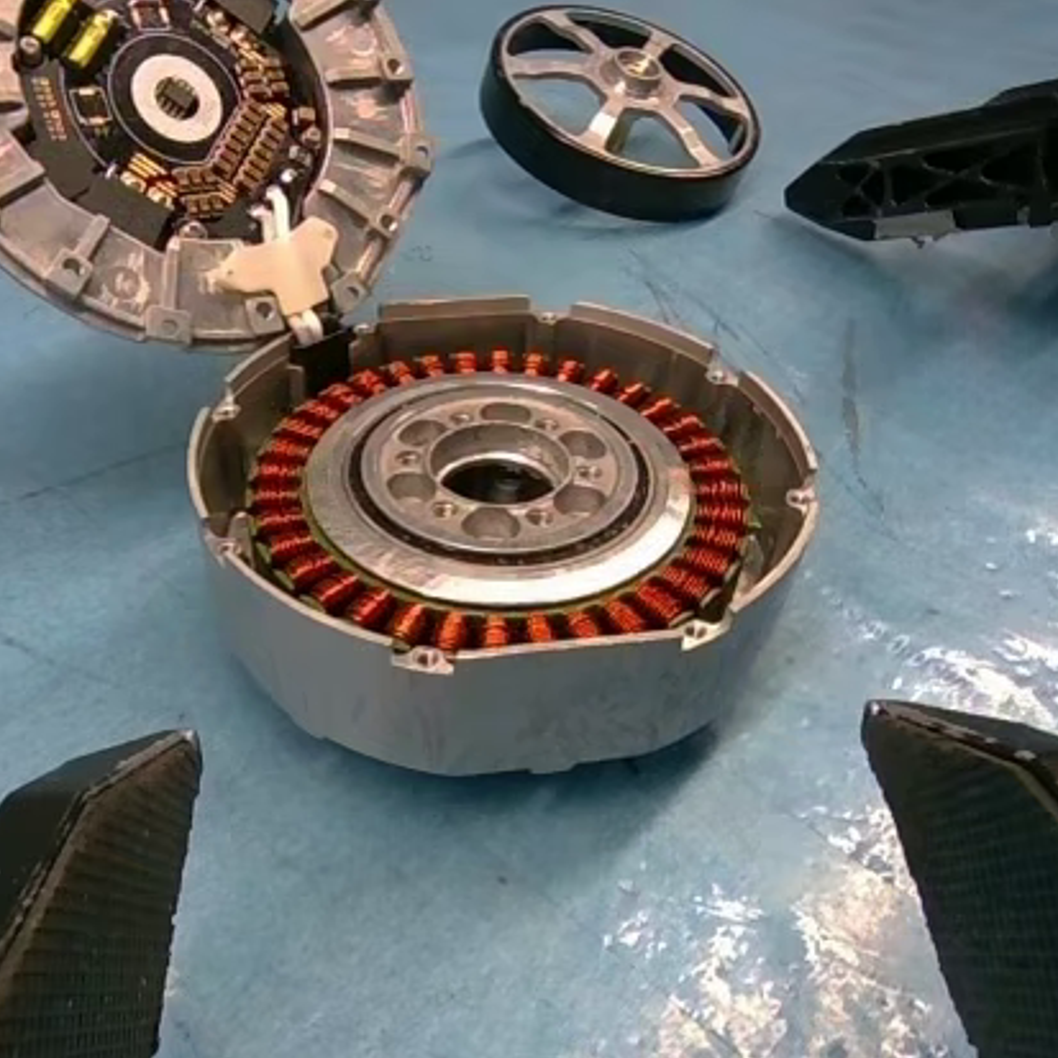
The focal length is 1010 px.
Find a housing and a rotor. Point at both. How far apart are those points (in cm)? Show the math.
Housing: at (493, 713), depth ~ 12.6 cm
Rotor: at (618, 98), depth ~ 29.0 cm
Offset across the image ~ 17.0 cm
Depth offset = 29.0 - 12.6 = 16.4 cm
Distance = sqrt(offset across the image**2 + depth offset**2) = sqrt(17.0**2 + 16.4**2) = 23.6 cm
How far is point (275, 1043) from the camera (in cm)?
12.1
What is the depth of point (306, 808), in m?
0.145
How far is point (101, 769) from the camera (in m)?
0.088
